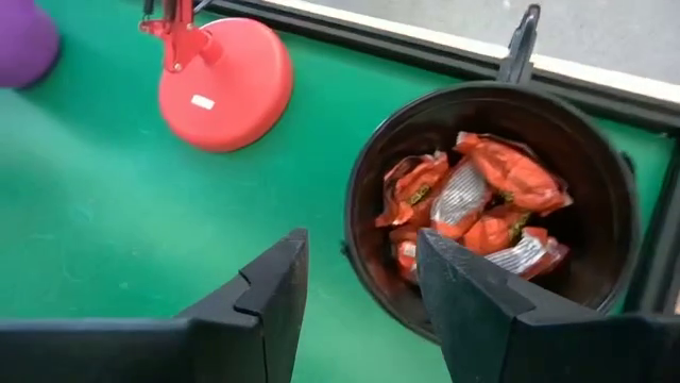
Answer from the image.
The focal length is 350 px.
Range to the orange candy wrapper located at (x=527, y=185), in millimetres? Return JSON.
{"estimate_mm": 225}

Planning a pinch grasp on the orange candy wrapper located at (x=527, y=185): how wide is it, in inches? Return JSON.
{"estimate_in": 1.1}

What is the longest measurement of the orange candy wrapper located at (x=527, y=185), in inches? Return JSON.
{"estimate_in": 3.0}

